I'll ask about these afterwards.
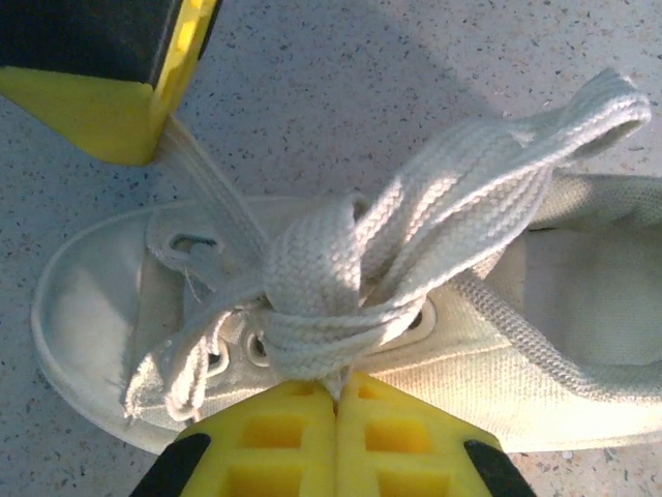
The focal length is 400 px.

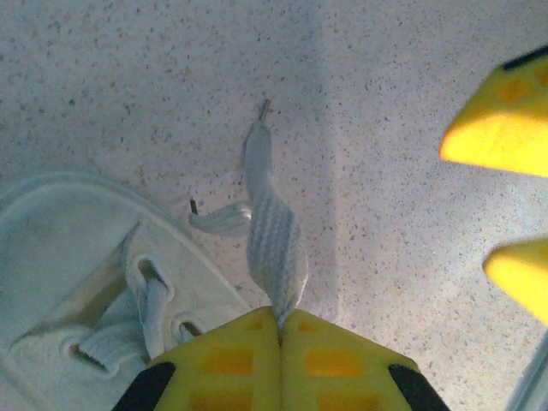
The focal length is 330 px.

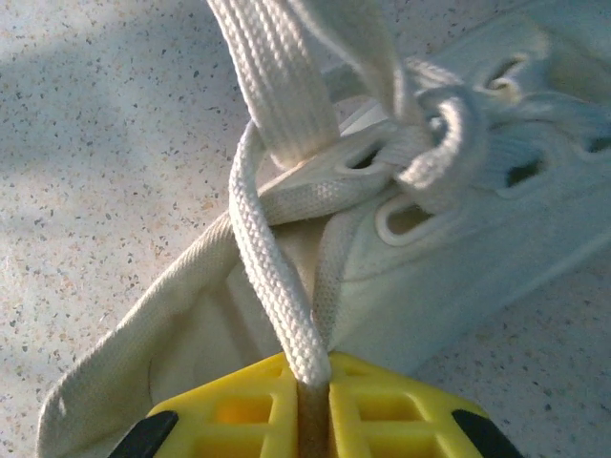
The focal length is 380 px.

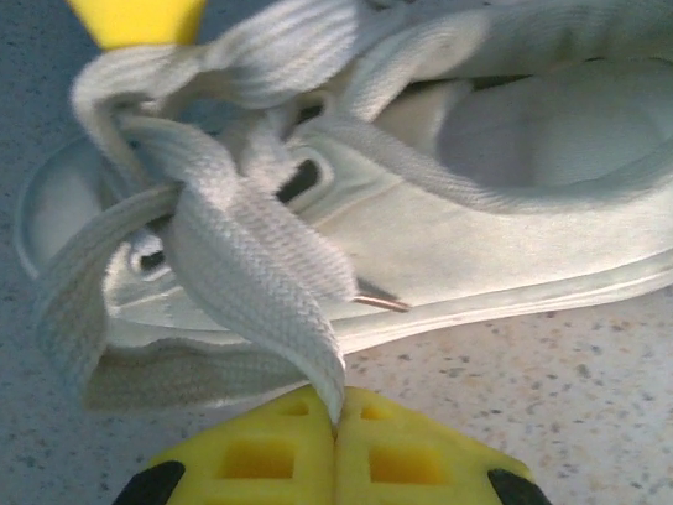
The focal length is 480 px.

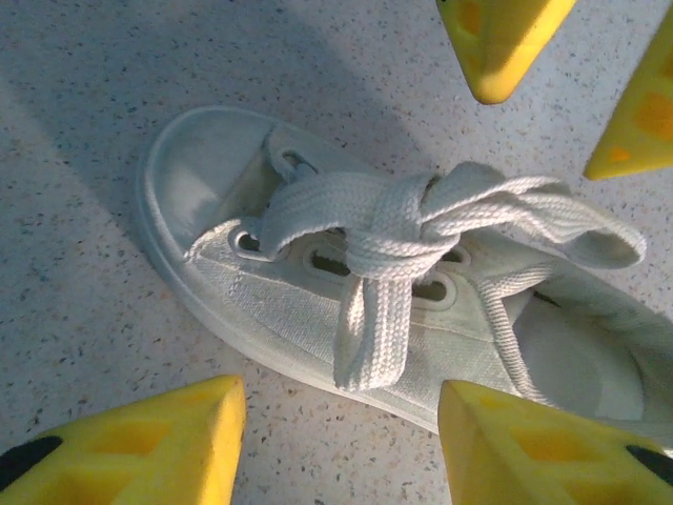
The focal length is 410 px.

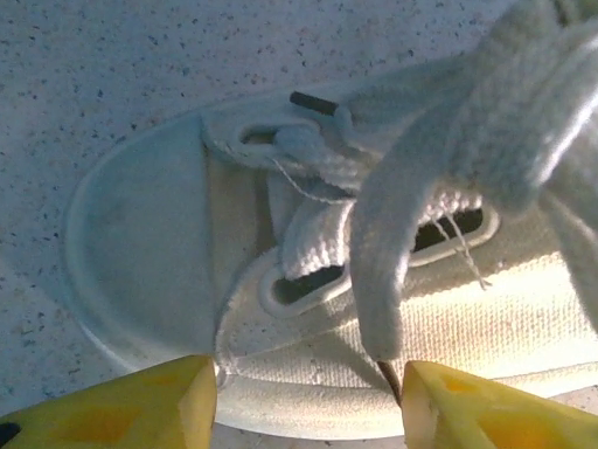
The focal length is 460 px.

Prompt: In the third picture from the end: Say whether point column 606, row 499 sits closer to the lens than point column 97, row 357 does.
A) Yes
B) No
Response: B)

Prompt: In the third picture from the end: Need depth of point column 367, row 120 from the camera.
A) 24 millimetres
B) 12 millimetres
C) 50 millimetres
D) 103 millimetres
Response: D)

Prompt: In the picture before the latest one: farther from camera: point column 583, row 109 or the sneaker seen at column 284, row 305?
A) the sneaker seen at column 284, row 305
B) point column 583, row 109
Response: B)

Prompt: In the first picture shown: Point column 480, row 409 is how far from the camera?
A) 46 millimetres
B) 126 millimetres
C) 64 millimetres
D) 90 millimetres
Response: D)

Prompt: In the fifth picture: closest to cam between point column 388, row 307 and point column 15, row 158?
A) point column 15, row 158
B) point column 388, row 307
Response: B)

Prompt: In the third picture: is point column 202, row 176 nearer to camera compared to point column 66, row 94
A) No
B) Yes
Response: B)

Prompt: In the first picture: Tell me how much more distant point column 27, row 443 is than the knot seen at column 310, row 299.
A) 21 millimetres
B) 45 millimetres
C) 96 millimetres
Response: C)

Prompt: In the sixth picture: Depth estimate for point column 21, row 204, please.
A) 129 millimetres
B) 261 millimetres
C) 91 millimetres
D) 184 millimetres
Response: D)

